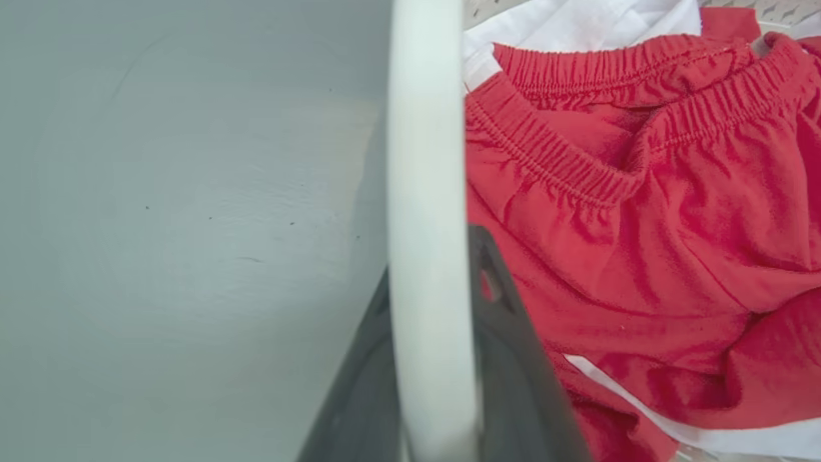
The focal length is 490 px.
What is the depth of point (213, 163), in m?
0.224
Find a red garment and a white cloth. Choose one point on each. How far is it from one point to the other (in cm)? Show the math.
Red garment: pixel (696, 170), depth ≈ 18.6 cm
White cloth: pixel (621, 8), depth ≈ 19.7 cm
Offset across the image ≈ 7.2 cm
Depth offset = 19.7 − 18.6 = 1.1 cm
Distance = √(offset across the image² + depth offset²) = √(7.2² + 1.1²) = 7.3 cm
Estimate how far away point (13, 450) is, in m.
0.206
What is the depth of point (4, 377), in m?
0.206
